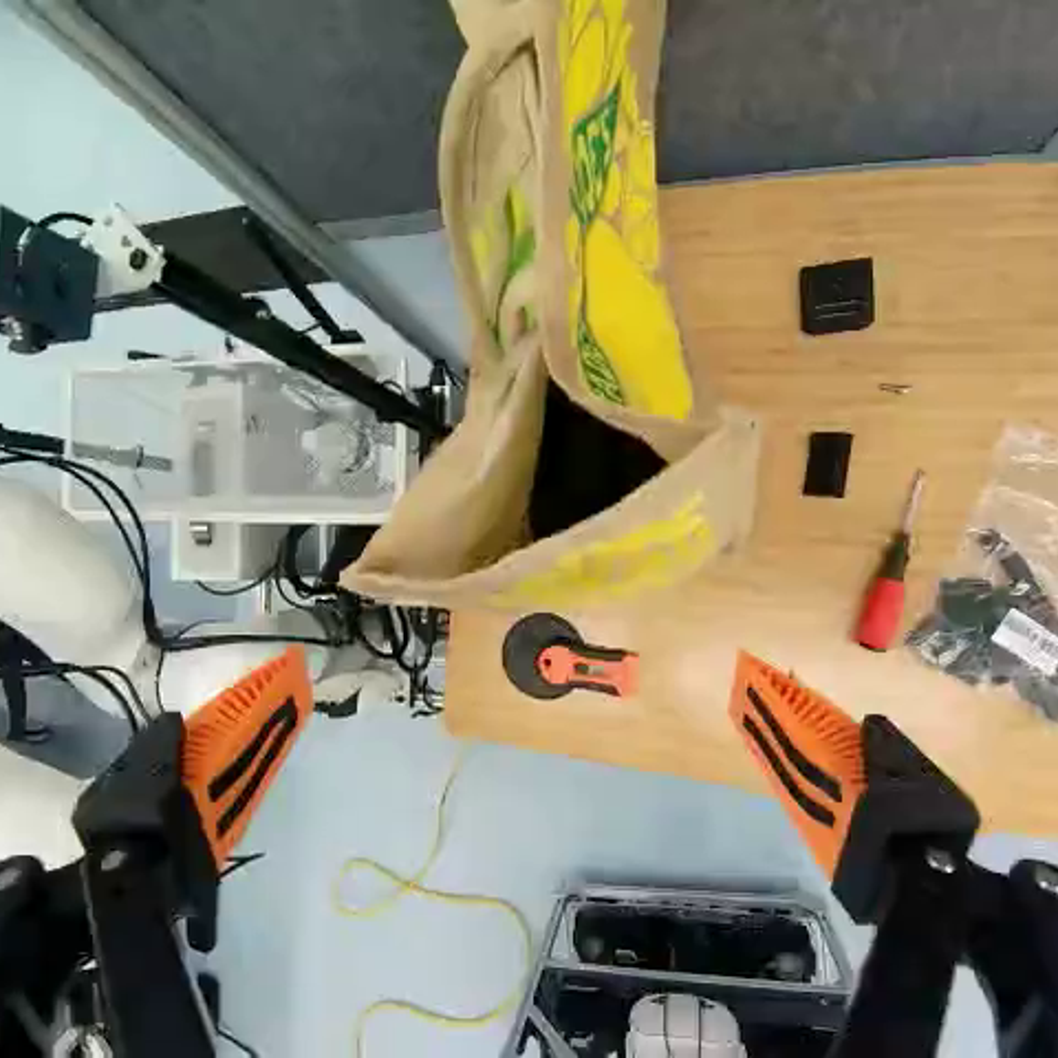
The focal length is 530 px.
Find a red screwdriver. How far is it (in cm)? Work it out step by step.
Location: (878, 627)
Opposite edges: (869, 649), (920, 496)
Span in the image = sqrt((920 - 869)^2 + (649 - 496)^2) = 161 px
Physical span ≈ 15.3 cm
Distance from the camera = focal length * physical span / span in the image = 530 * 15.3 / 161 = 50.4 cm
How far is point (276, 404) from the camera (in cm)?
80.2
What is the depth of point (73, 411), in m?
0.723
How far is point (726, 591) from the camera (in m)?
0.535
